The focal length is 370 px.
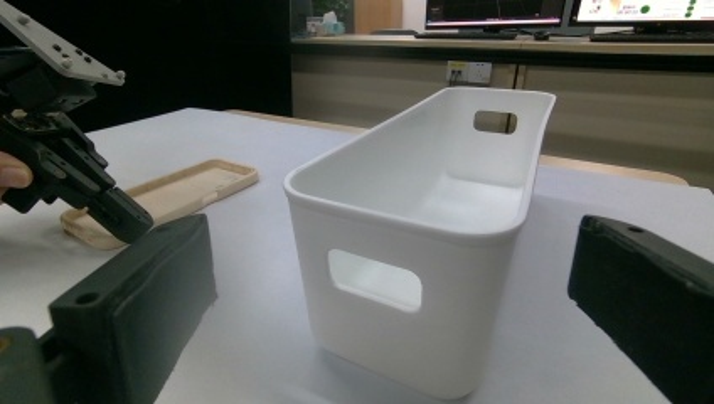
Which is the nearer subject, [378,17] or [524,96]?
[524,96]

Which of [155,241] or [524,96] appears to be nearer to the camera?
[155,241]

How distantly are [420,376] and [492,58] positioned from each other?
1.117 m

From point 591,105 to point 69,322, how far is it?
5.183 feet

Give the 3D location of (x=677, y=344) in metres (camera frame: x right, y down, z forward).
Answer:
(0.057, 0.026, 0.065)

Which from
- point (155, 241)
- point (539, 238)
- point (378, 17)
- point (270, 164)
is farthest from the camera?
point (378, 17)

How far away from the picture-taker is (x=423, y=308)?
0.142 m

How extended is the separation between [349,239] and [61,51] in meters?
0.239

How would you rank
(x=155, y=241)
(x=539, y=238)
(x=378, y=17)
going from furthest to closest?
(x=378, y=17), (x=539, y=238), (x=155, y=241)

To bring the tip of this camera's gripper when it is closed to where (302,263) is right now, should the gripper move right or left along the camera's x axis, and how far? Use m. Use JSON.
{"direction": "left", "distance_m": 0.033}

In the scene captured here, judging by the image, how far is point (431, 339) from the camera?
5.85 inches

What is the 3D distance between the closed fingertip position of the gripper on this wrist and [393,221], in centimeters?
1.6

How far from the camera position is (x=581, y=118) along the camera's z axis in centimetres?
133.9

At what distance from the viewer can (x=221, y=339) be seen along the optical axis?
204 millimetres

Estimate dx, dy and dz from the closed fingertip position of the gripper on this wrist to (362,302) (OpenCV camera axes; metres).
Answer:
(-0.006, 0.037, 0.046)

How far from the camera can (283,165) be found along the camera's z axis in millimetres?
440

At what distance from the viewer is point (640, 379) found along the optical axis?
18.2 centimetres

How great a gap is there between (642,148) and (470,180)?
1287mm

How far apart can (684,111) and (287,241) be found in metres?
1.489

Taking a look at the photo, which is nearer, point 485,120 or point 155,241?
point 155,241

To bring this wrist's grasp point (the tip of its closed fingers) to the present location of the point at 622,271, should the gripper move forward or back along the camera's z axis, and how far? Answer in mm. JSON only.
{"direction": "back", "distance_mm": 36}

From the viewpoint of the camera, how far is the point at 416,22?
399.6cm

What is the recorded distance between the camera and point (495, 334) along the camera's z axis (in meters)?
0.210

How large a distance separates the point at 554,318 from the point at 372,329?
0.126 metres

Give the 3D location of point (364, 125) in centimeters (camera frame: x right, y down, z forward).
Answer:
(3.9, -36.4, 176.3)

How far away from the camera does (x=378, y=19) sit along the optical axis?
4277 millimetres

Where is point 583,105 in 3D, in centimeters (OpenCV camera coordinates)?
(82.5, -34.8, 132.0)
